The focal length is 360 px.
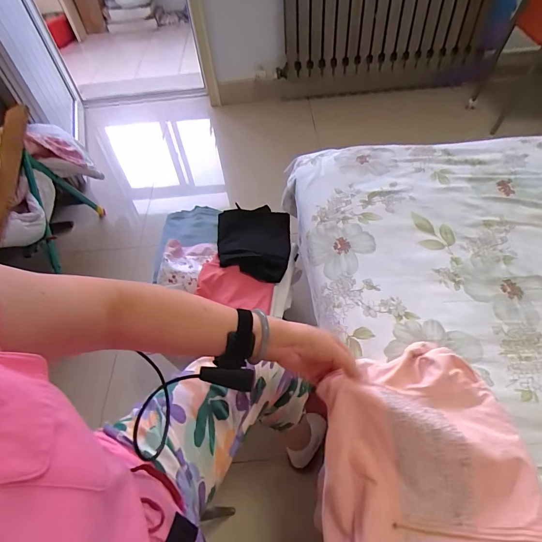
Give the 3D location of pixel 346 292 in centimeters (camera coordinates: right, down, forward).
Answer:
(13.8, 4.0, 65.7)

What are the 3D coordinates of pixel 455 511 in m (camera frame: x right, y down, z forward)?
(0.228, 0.296, 0.440)

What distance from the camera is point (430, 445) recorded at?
456mm

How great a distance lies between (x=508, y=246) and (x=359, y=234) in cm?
29.0

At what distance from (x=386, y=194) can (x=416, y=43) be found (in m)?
1.430

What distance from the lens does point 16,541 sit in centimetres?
19.2

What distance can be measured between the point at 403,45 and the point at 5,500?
6.970 feet

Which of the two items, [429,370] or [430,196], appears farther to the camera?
[430,196]

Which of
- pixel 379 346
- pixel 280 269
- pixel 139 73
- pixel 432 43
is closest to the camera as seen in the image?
pixel 379 346

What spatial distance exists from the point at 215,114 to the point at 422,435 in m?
1.955

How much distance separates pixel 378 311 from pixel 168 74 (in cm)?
207.0

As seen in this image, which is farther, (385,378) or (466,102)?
(466,102)

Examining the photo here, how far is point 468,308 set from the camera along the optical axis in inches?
24.89

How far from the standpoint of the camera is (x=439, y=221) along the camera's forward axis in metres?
0.745

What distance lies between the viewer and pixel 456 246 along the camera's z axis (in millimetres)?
713

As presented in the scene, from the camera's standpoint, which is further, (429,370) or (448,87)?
(448,87)

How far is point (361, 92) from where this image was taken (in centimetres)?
184.3

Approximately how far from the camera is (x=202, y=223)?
3.365 ft

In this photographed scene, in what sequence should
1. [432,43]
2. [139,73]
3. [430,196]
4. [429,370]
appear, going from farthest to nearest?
[139,73], [432,43], [430,196], [429,370]

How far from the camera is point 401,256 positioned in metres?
0.694

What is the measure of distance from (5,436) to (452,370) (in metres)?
0.530

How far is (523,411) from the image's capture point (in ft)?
1.696

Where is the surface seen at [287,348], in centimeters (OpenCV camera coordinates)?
(2.1, 10.1, 46.5)
